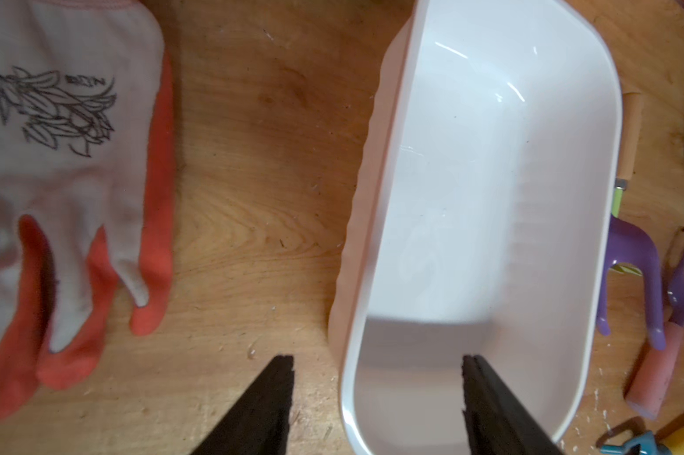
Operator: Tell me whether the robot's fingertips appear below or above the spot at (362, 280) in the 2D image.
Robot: In the 2D image, the robot's fingertips are below the spot at (362, 280).
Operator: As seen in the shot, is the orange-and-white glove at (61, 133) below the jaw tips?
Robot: No.
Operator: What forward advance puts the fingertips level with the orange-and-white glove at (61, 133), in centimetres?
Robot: Roughly 5.7 centimetres.
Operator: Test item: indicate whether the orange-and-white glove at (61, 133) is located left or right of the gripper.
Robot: Should be left.
